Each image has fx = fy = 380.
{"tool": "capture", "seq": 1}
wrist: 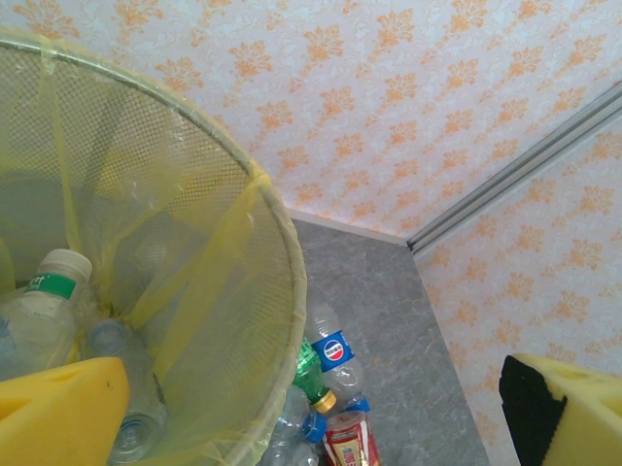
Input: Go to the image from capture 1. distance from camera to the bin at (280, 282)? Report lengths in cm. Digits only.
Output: 24.1
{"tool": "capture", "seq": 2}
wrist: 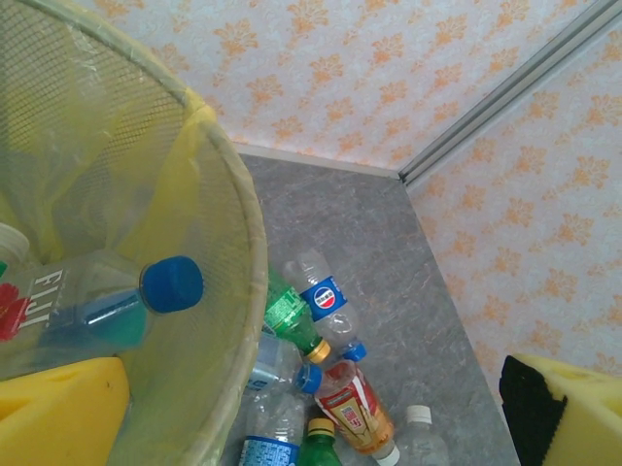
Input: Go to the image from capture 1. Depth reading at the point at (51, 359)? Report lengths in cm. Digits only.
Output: 31.1
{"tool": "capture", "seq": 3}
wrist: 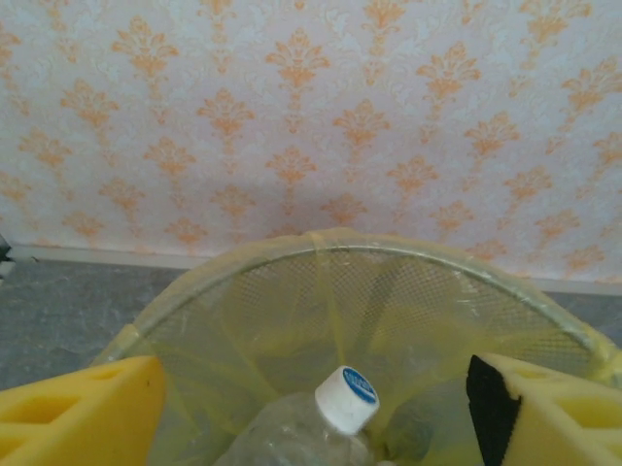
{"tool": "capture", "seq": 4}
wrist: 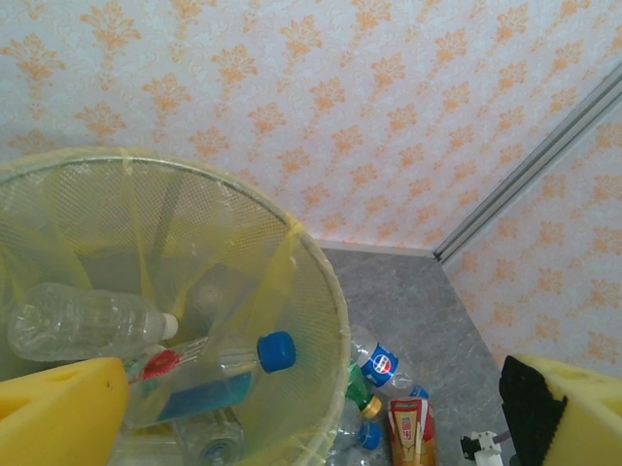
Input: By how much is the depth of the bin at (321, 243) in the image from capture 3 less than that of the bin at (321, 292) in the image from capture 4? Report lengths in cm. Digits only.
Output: 9.4
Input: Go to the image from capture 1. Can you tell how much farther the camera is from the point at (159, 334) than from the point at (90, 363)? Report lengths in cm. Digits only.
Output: 26.6
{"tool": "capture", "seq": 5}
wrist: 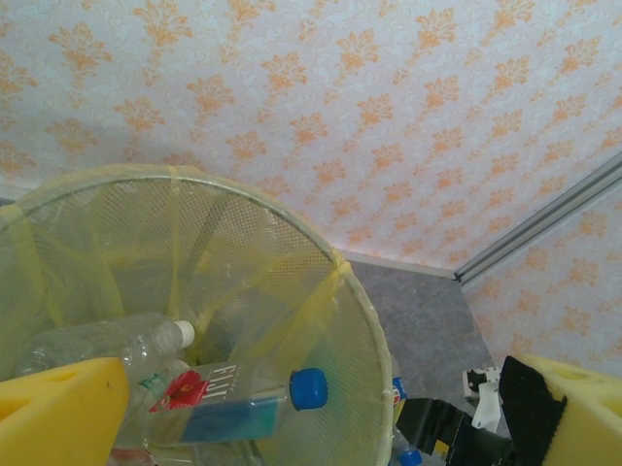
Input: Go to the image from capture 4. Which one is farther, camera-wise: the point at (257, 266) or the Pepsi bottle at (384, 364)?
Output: Pepsi bottle at (384, 364)
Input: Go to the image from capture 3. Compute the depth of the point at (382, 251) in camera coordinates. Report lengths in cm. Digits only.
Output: 21.2
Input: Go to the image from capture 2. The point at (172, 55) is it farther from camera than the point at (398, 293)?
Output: No
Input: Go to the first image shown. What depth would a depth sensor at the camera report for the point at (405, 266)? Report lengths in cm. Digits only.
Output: 83.3
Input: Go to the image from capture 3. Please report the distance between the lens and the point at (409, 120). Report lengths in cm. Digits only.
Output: 39.9
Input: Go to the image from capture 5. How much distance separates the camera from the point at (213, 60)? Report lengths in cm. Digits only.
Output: 44.2
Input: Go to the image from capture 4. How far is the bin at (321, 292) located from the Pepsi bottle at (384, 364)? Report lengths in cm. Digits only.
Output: 31.5
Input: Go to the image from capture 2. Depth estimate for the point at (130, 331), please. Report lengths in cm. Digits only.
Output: 21.7
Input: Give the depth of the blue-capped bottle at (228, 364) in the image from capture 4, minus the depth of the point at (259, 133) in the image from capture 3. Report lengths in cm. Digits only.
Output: -10.2
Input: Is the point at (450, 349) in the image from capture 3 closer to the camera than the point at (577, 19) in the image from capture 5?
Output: Yes
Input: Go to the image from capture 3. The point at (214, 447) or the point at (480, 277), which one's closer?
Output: point at (480, 277)
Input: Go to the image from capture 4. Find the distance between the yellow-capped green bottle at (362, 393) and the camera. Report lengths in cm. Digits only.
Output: 52.1
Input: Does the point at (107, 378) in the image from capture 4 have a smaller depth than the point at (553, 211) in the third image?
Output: Yes
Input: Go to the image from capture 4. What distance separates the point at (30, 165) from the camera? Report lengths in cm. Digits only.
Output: 25.5
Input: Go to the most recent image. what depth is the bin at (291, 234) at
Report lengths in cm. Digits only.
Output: 31.6
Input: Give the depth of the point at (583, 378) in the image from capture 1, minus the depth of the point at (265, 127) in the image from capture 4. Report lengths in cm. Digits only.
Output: -49.8
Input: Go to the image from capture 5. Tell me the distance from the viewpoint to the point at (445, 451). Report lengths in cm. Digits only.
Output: 44.5
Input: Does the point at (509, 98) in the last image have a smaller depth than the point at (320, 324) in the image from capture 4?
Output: No
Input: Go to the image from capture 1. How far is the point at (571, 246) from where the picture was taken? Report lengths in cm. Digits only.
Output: 66.7
